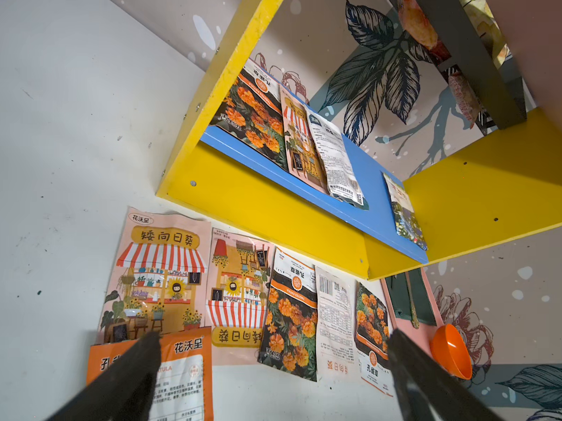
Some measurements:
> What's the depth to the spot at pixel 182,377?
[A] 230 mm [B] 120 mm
A
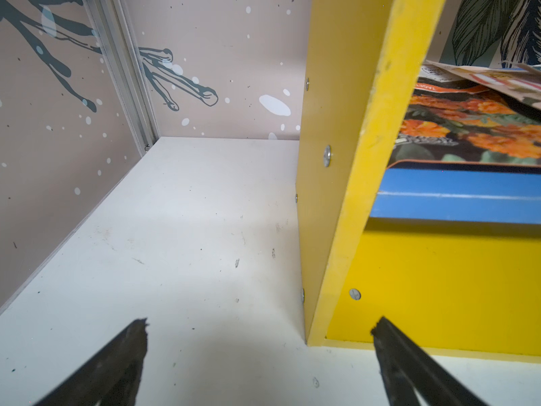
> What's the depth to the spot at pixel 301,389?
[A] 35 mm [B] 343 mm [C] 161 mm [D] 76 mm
C
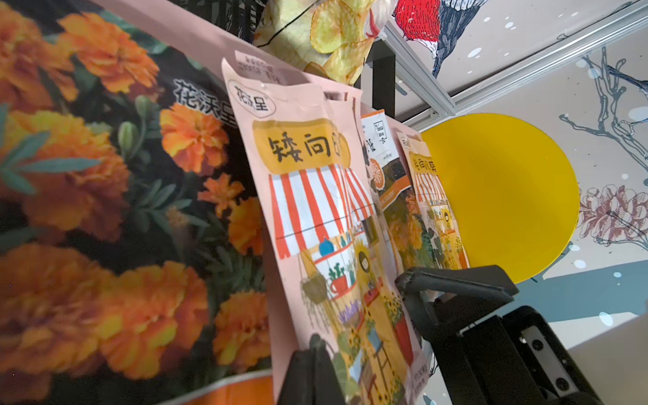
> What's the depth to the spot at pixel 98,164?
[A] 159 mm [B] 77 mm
B
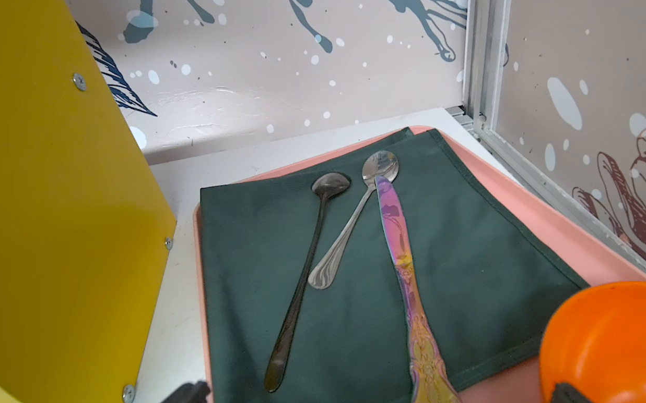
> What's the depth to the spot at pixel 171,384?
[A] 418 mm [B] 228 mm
B
